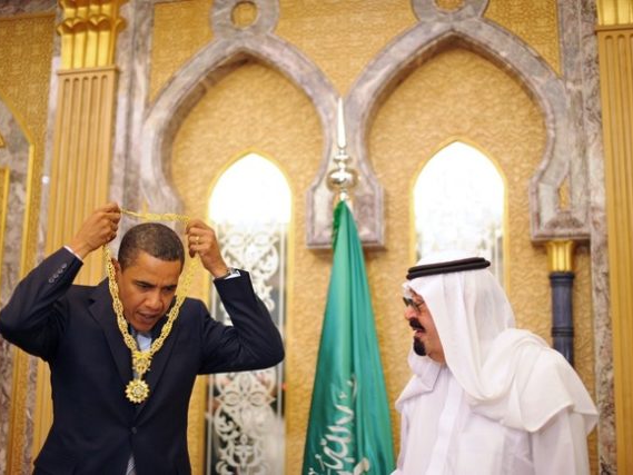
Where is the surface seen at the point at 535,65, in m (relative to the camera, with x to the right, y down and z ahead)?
(1.13, -0.89, 3.93)

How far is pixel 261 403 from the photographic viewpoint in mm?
4029

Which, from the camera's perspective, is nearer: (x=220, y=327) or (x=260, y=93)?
(x=220, y=327)

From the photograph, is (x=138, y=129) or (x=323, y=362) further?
(x=138, y=129)

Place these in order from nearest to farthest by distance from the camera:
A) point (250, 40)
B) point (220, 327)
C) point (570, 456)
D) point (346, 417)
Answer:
point (570, 456), point (220, 327), point (346, 417), point (250, 40)

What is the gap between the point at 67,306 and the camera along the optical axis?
238 cm

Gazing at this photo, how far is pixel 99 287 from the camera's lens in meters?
2.48

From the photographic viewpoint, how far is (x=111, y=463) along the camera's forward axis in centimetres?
220

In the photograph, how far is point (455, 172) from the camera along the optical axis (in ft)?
13.3

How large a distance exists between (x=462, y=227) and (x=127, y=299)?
2.11 metres

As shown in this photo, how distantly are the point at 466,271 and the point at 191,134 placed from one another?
2459mm

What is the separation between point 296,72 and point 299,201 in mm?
716

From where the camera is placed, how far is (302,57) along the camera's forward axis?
166 inches

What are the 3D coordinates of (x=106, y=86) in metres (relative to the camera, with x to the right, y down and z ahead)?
(-1.19, -0.85, 4.28)

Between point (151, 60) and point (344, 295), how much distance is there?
6.12 feet

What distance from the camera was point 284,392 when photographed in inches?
158

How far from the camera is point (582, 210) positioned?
3688 mm

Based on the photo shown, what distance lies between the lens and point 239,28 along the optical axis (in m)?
4.34

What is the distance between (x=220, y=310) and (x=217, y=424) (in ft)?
2.00

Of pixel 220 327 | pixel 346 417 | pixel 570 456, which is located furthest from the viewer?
pixel 346 417

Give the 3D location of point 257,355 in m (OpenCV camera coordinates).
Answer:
(-0.20, 0.39, 2.54)

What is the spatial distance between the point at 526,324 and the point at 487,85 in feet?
4.27

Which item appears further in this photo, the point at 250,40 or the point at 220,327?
the point at 250,40
